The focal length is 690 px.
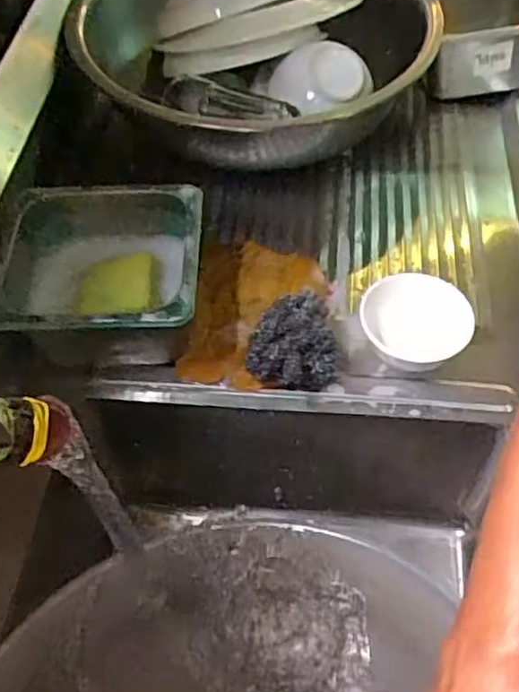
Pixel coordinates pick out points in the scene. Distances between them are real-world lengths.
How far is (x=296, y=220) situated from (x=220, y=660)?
50.9 centimetres

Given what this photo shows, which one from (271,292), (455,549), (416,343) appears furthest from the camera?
(455,549)

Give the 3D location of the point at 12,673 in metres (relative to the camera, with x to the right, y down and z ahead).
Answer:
(-0.168, 0.223, 0.477)

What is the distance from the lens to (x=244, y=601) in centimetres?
53.2

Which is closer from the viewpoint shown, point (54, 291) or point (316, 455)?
point (54, 291)

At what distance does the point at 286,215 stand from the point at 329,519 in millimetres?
363

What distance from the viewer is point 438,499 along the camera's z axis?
2.564ft

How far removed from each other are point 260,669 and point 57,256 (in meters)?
0.394

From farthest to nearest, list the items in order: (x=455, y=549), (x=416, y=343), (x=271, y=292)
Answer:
(x=455, y=549)
(x=271, y=292)
(x=416, y=343)

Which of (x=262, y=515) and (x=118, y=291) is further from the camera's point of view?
(x=262, y=515)

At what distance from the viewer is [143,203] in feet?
2.111

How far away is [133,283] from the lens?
2.074 ft

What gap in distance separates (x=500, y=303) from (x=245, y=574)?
23.40 inches

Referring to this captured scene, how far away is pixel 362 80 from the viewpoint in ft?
2.483

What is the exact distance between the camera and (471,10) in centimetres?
90.3

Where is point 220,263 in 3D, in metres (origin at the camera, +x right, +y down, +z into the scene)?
(-0.038, -0.082, 0.678)

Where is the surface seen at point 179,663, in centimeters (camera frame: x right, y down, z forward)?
(-5.9, 23.5, 51.1)

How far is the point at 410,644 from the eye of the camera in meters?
0.487

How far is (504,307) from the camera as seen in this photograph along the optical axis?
3.137ft

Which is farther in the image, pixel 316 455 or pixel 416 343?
pixel 316 455

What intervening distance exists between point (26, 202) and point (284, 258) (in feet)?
0.814

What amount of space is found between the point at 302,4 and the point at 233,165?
0.708 ft

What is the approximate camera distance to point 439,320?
0.611 m
